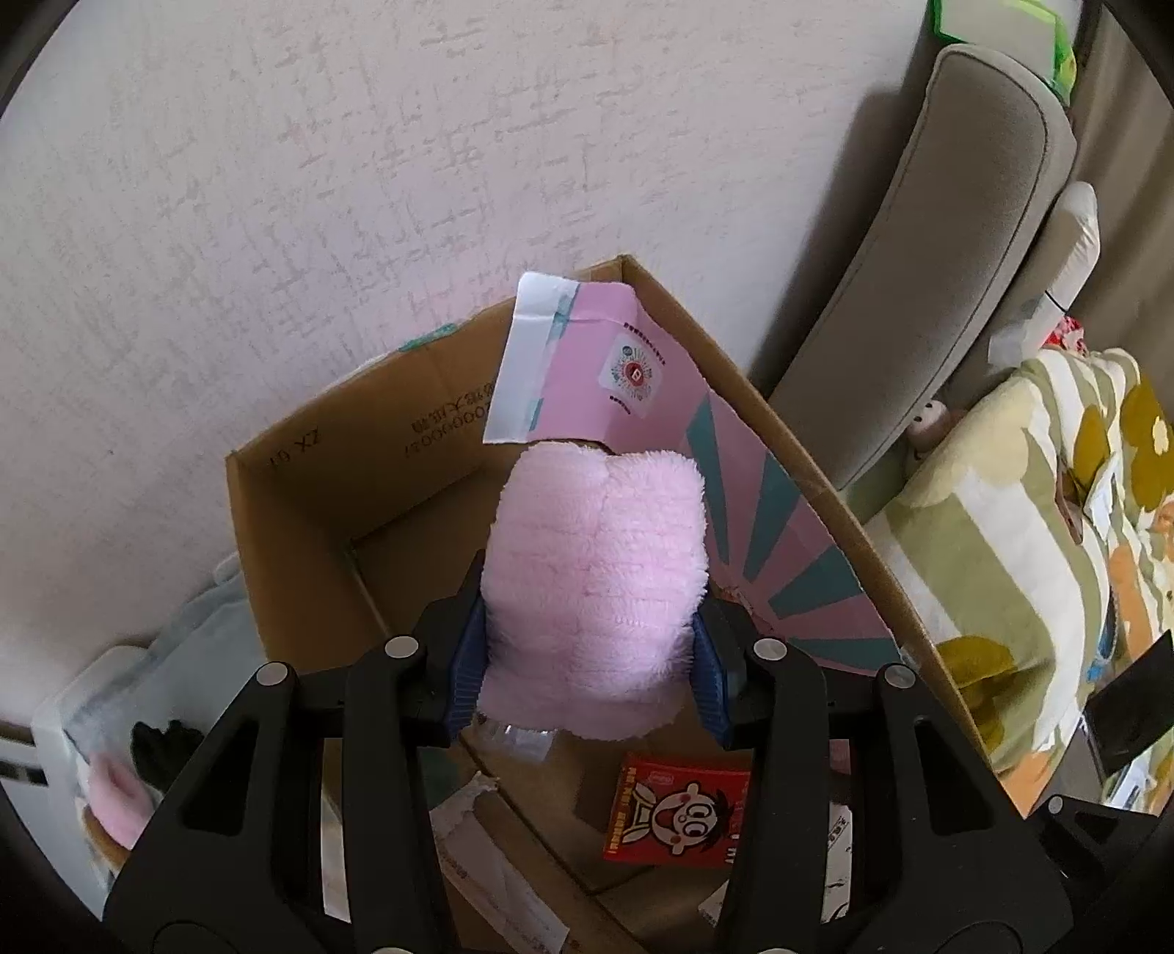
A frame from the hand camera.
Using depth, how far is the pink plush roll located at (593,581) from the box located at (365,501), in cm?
around 16 centimetres
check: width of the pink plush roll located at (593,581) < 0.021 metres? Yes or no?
no
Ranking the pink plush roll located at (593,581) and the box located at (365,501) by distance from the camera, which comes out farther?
the box
